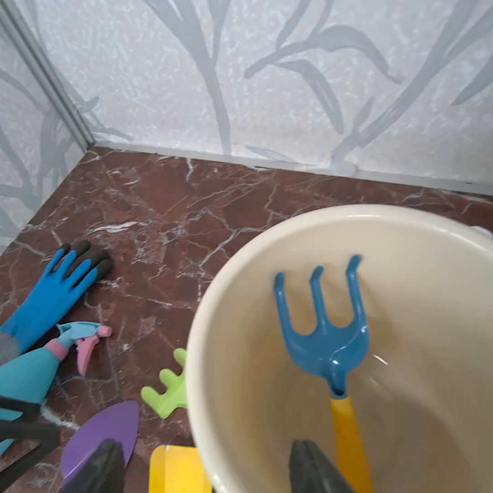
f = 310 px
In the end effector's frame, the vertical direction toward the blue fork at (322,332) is down.
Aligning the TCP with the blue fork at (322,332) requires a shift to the right.
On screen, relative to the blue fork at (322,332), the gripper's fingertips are lower.
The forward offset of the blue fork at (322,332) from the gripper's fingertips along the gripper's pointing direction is 15.5 cm.
